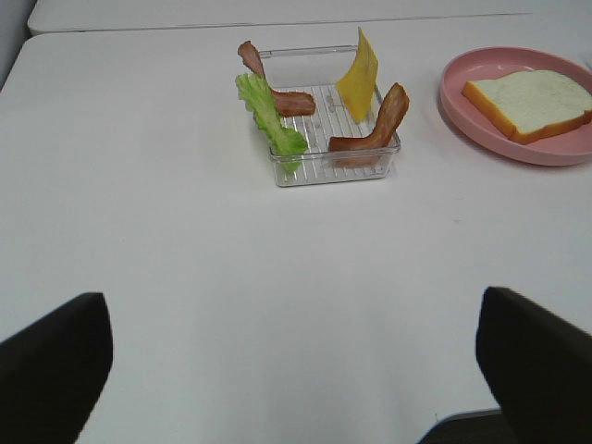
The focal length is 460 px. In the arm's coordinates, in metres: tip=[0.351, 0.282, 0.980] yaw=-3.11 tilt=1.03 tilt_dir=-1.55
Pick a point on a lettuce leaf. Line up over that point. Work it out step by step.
Lettuce leaf: pixel (287, 141)
Spot straight below the gripper: below the image
Error right in the image ≈ 0.002 m
Error up in the image ≈ 0.312 m
Image right, in the arm's axes = (cos(yaw), sin(yaw)) = (cos(-3.11), sin(-3.11)) = (-1.000, -0.032)
Image up, in the arm's axes = (-sin(yaw), cos(yaw)) = (0.032, -1.000)
Move = error right × image right + error up × image up = 0.002 × (-1.000, -0.032) + 0.312 × (0.032, -1.000) = (0.008, -0.312) m
Target = tip + move = (0.351, 0.282) + (0.008, -0.312) = (0.359, -0.030) m
Distance to move = √(0.008² + (-0.312)²) = 0.312 m
Lined up already (within 0.02 m)? 0.312 ≥ 0.02, so no
